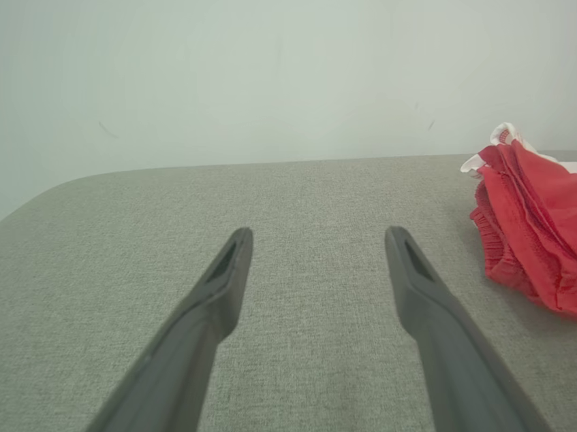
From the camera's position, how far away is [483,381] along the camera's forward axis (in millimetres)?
57

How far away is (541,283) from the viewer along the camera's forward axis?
7.38 inches

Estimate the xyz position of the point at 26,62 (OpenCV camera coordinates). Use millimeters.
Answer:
(-433, -254, 563)

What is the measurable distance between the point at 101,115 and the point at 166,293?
0.49 meters

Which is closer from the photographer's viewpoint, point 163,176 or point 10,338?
point 10,338

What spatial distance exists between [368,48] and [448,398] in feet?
1.97

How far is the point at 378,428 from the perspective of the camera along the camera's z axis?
0.532 feet

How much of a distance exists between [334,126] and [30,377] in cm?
55.3

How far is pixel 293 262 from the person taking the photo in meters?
0.26

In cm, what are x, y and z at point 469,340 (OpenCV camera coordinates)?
(3.8, 2.6, 6.4)

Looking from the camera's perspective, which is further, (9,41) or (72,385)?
(9,41)

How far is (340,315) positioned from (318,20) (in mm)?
503

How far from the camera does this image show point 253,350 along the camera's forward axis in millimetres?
204

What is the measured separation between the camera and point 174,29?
54.7 centimetres

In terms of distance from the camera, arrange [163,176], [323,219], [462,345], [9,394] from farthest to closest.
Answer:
[163,176]
[323,219]
[9,394]
[462,345]

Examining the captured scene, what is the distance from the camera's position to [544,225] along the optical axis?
0.20 m

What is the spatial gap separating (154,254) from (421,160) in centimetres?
35.5

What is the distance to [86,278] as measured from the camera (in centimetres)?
27.5

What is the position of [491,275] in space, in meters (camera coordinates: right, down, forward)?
(0.142, 0.042, 0.216)

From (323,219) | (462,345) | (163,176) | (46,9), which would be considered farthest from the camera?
(46,9)

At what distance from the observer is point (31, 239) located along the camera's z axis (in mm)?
346

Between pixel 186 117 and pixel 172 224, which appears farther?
pixel 186 117

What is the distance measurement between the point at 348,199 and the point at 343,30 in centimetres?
35.5
